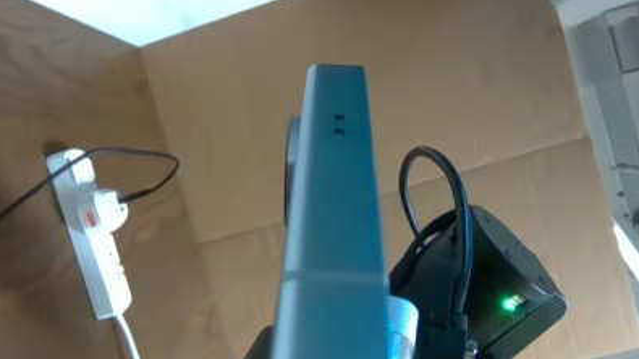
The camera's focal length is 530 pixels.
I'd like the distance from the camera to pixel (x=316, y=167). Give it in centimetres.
9.3
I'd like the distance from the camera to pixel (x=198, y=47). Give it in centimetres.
102.7
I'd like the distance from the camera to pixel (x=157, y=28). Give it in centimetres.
95.6
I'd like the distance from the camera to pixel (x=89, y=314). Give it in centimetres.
61.3
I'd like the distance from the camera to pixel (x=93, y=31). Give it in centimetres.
84.2
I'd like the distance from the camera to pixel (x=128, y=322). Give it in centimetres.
69.7
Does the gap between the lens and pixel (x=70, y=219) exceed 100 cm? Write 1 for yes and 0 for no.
0
